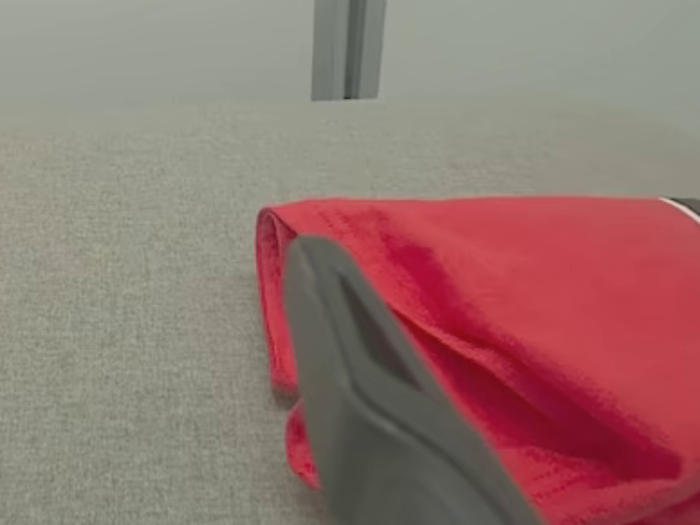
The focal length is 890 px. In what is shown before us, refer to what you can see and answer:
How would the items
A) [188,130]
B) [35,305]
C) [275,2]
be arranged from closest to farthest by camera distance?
[35,305], [188,130], [275,2]

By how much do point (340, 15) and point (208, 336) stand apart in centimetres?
57.0

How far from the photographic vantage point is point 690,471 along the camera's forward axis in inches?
9.42

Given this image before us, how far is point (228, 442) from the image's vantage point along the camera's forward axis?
0.933 ft

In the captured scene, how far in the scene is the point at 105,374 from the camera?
0.984 ft

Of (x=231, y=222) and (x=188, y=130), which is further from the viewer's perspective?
(x=188, y=130)

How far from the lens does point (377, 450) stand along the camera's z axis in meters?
0.085

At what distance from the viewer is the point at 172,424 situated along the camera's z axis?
11.23 inches

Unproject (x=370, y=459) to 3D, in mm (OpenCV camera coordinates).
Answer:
(1, 18, 86)

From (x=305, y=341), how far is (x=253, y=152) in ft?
1.216

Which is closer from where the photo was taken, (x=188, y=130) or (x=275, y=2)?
(x=188, y=130)

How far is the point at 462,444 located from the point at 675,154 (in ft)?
1.517

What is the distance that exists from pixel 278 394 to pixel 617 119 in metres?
0.325

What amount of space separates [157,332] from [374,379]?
24.4 cm

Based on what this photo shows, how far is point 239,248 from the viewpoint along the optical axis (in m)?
0.375

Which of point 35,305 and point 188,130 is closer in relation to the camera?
point 35,305

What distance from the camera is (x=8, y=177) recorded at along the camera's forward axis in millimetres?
414

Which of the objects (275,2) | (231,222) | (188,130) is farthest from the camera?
(275,2)

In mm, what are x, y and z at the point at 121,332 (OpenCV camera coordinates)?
(-82, 26, 319)

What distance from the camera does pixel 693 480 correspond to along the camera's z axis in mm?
241

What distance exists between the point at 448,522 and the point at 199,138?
1.352ft

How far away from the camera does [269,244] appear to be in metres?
0.336

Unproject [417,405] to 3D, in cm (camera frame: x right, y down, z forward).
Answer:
(0.5, 1.3, 8.7)
